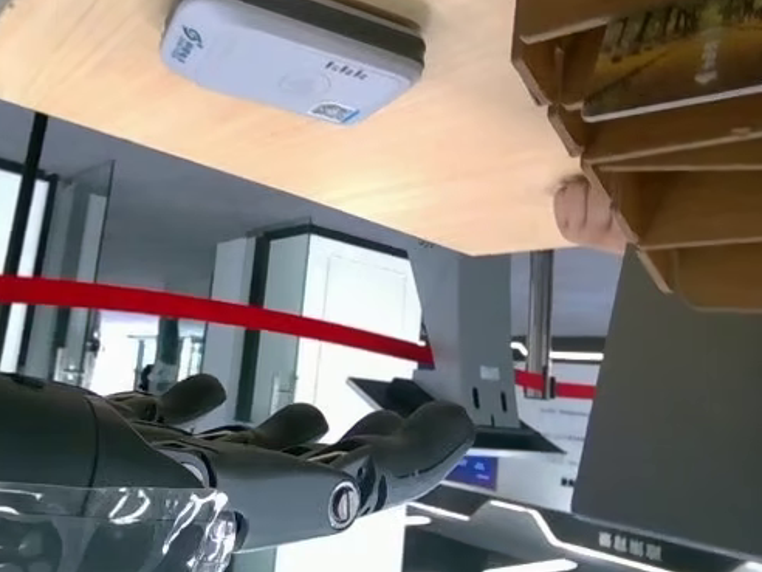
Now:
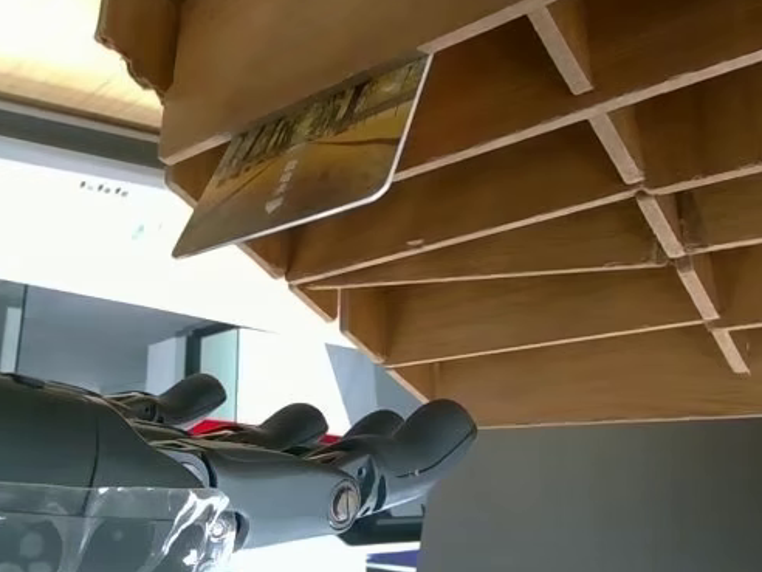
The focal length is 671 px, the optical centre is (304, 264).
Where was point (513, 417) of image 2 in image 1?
[757, 302]
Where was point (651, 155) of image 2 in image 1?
out of view
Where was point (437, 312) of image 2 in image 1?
[703, 201]
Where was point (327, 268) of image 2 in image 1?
[631, 150]
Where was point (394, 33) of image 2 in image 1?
out of view
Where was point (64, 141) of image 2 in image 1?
[323, 22]
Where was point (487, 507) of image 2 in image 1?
[663, 394]
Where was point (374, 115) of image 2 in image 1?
out of view
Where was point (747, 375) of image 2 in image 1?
out of view
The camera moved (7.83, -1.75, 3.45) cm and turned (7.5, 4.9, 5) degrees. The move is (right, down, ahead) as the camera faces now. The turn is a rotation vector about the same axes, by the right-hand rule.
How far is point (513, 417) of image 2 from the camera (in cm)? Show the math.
Match in image 1: (757, 302)
Lens distortion: small
With the camera's turn undone = (757, 302) rotated by (-7.5, -4.9, -5) degrees = (688, 351)
Disparity in x = 688 - 513 = 175 px
Pixels from centre = 688 - 304 = 384 px
Depth = (focal length * move right - pixels from centre * move ahead) / disparity = (671 * 7.83 - 384 * 3.45) / 175 = (5253.93 - 1324.8) / 175 = 3929.13 / 175 = 22.5 cm
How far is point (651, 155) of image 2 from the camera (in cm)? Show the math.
Match in image 1: out of view, so can't triangulate
Depth by eye ≈ 13.8 cm
